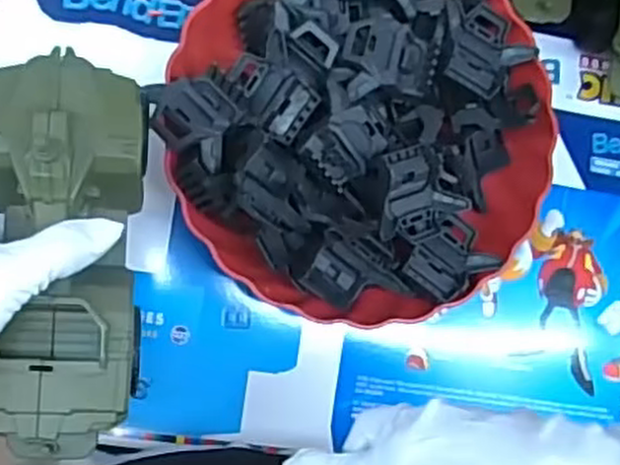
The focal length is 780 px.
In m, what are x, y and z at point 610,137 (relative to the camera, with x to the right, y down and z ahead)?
(0.216, -0.068, 0.567)

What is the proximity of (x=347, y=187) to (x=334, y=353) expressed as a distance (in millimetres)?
114

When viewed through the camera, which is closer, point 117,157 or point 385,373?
point 117,157

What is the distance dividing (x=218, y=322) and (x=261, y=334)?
1.18 inches

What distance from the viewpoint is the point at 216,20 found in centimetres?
48.4

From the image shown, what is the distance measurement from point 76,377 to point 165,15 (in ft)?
0.877

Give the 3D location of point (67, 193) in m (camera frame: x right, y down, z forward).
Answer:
(-0.111, -0.018, 0.352)

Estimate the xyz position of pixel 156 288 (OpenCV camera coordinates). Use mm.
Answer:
(-99, 36, 498)

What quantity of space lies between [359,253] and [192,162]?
115 mm

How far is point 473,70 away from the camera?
49.2 cm

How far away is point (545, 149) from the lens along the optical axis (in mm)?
509

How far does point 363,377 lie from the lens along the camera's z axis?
1.707 feet

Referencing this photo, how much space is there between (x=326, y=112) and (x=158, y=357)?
190mm

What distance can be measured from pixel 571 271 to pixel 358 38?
8.84 inches

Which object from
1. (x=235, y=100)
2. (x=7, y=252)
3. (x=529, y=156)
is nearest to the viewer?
(x=7, y=252)

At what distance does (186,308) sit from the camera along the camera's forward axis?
50.3 centimetres

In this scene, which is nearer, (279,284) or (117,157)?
(117,157)

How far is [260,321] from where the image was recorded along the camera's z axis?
51.3 centimetres

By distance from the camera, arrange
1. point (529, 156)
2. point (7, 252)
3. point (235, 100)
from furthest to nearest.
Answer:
point (529, 156)
point (235, 100)
point (7, 252)

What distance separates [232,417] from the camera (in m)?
0.506

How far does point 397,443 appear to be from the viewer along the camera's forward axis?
11.86 inches

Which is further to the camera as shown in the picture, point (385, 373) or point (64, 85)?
point (385, 373)

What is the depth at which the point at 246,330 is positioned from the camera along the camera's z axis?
511mm
